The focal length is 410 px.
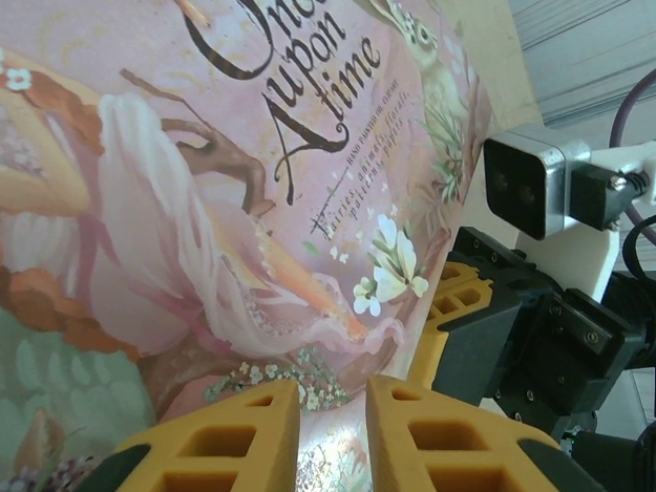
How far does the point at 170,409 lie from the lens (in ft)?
0.269

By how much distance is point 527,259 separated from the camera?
20.6cm

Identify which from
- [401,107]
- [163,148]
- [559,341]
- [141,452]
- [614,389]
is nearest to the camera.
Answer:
[141,452]

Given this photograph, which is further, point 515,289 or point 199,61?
point 515,289

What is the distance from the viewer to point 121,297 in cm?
7.9

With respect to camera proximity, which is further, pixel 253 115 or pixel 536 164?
pixel 536 164

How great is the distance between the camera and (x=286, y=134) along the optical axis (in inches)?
4.40

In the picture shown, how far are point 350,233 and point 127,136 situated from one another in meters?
0.066

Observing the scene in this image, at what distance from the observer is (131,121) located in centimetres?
8.5

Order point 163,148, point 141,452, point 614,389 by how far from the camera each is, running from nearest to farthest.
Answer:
point 141,452, point 163,148, point 614,389

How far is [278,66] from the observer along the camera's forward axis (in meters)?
0.114

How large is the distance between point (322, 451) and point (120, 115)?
92mm

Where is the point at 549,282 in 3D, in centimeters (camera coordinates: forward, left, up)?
(19.0, -10.3, -1.7)

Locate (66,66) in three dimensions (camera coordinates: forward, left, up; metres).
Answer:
(0.078, 0.051, 0.035)

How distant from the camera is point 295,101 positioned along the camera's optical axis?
116 mm

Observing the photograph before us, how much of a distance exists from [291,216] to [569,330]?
0.141 metres

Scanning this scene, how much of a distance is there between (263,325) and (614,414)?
72.4 cm

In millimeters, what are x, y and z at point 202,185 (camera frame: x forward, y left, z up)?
(94, 29, 14)

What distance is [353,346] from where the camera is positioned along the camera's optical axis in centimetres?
11.7

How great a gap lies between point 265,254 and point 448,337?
9.6cm

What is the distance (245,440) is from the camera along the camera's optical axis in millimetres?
71

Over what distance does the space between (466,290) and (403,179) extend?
68 mm

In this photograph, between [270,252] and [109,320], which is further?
[270,252]
